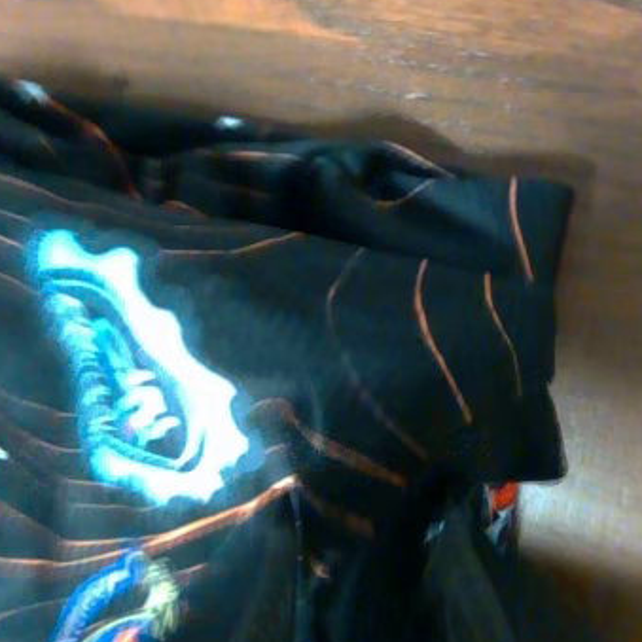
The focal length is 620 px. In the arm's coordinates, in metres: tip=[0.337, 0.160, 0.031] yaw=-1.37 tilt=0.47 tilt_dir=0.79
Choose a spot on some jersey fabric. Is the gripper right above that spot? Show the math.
Jersey fabric: pixel (196, 377)
Going straight down, the gripper lands at: (387, 503)
Error right in the picture ≈ -0.040 m
Error up in the picture ≈ 0.019 m
Picture right, in the arm's axes = (cos(yaw), sin(yaw)) = (cos(-1.37), sin(-1.37)) = (0.199, -0.980)
Picture up, in the arm's axes = (-sin(yaw), cos(yaw)) = (0.980, 0.199)
Move = error right · picture right + error up · picture up = -0.040 · (0.199, -0.980) + 0.019 · (0.980, 0.199) = (0.011, 0.043) m
New position = tip + move = (0.337, 0.160) + (0.011, 0.043) = (0.348, 0.203) m
Distance to move = √(0.011² + 0.043²) = 0.044 m
Lined up (within 0.02 m)? 0.044 ≥ 0.02, so no
